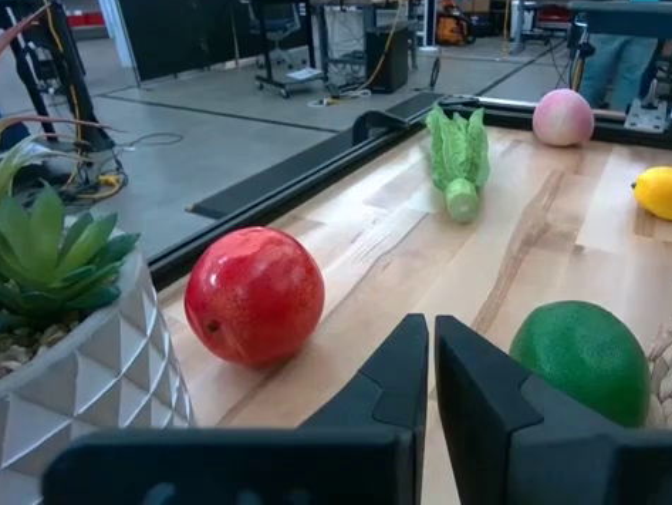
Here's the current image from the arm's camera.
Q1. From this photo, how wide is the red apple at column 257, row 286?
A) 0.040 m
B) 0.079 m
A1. B)

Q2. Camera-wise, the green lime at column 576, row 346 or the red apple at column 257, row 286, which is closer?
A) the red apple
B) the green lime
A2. B)

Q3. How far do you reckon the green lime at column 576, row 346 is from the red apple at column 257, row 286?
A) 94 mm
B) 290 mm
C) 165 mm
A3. C)

